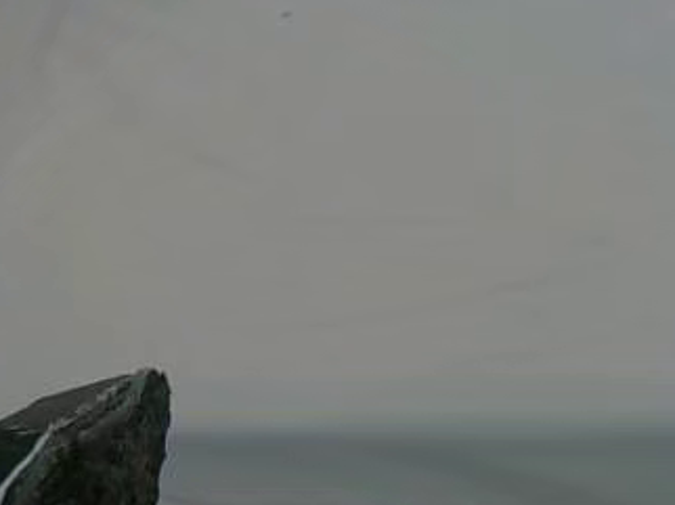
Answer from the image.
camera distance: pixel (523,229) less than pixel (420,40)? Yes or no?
yes
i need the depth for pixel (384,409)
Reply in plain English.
The depth is 23.5 cm.
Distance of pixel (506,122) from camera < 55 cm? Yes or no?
yes
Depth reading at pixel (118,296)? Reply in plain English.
It's roughly 27.9 cm from the lens.
